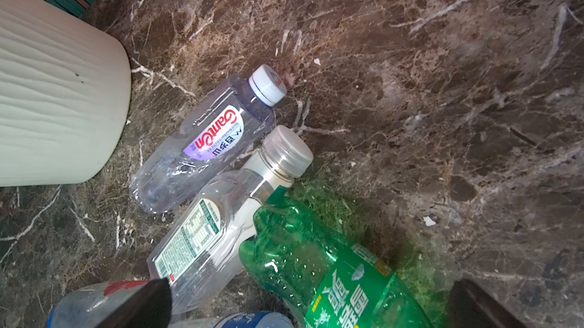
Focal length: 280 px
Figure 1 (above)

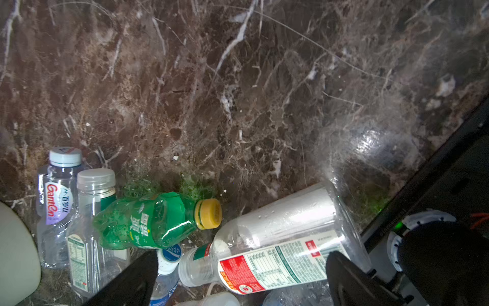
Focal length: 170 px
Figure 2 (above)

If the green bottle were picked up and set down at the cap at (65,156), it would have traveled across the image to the left.
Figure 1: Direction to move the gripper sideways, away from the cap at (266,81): right.
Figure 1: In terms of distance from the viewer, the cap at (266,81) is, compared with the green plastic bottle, farther.
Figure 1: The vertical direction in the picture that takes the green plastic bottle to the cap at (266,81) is up.
